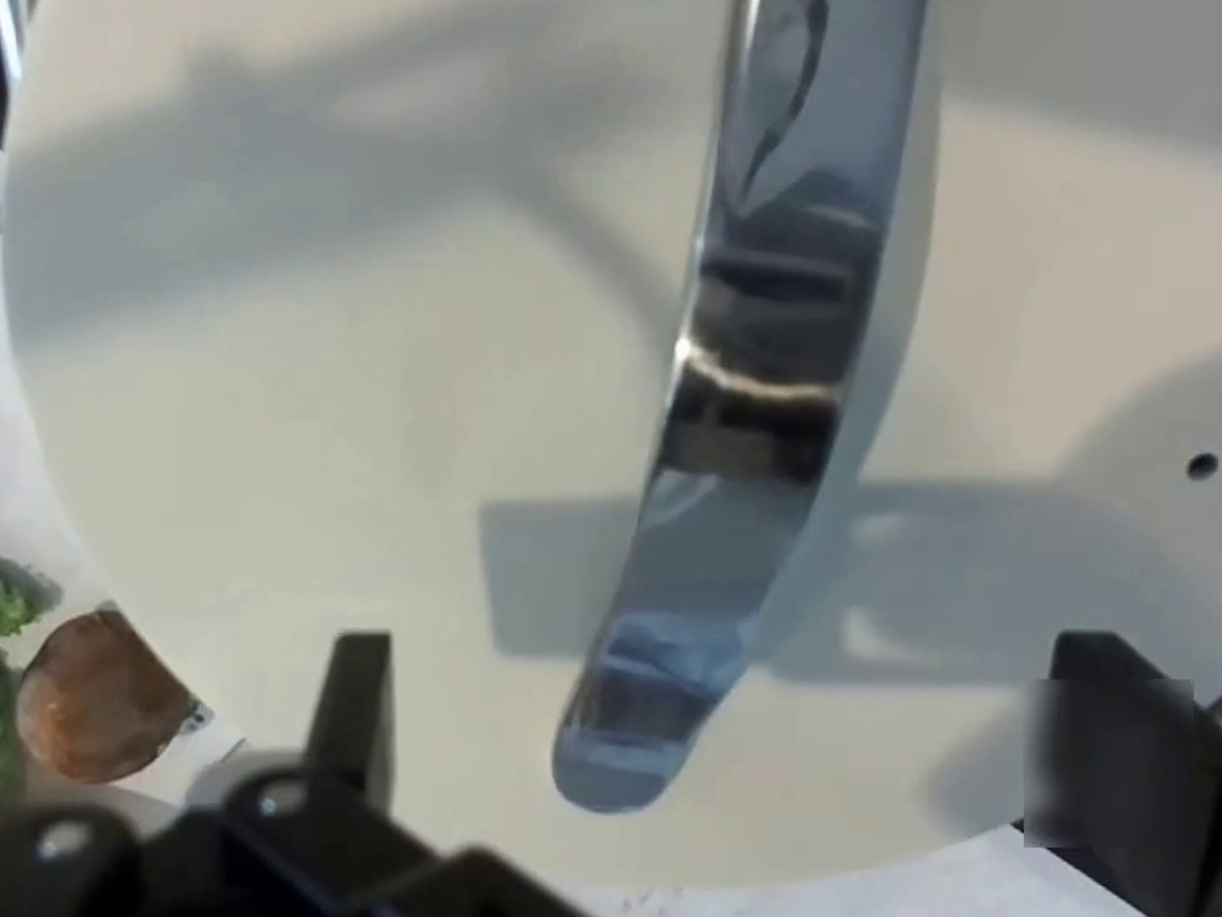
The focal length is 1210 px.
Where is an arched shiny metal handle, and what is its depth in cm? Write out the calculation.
Pixel: (762, 359)
Edges: (675, 357), (847, 397)
Size in pixels = √((847 − 675)² + (397 − 357)²) = 177 px
Real size ≈ 2.1 cm
Distance from the camera = focal length × real size ÷ size in pixels = 1210 × 2.1 ÷ 177 = 14.4 cm
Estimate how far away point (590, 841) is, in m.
0.211
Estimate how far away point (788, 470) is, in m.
0.150
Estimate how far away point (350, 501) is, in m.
0.177
